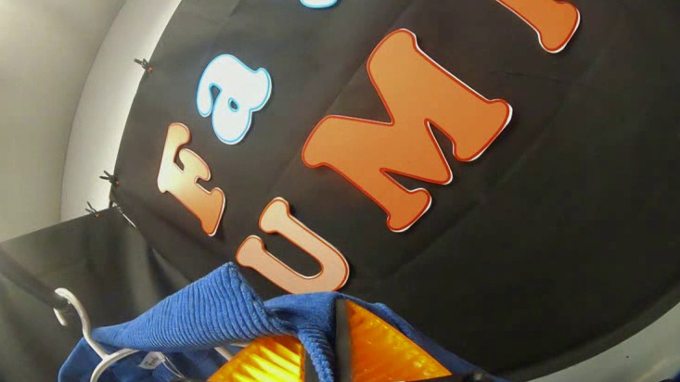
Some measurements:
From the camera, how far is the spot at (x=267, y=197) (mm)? ~700 millimeters
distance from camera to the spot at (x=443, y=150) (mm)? ~533 millimeters
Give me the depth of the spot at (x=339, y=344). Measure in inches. ~4.0 inches
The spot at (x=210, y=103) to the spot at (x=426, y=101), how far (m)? ~0.531 meters
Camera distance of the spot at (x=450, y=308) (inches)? ~26.5 inches
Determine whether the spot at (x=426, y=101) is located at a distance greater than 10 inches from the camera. Yes
